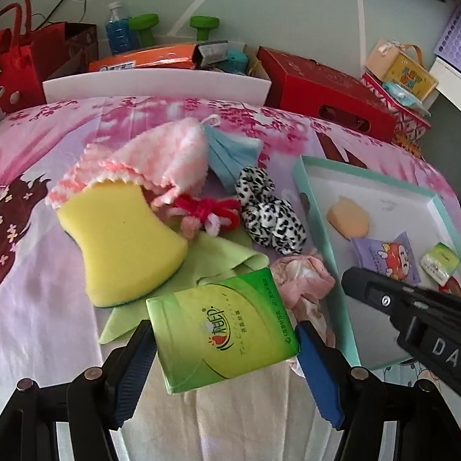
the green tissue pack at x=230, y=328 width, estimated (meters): 0.060
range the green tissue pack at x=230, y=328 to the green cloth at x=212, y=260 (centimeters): 9.3
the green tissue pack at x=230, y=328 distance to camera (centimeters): 10.6
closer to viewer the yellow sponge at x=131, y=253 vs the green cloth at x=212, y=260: yellow sponge
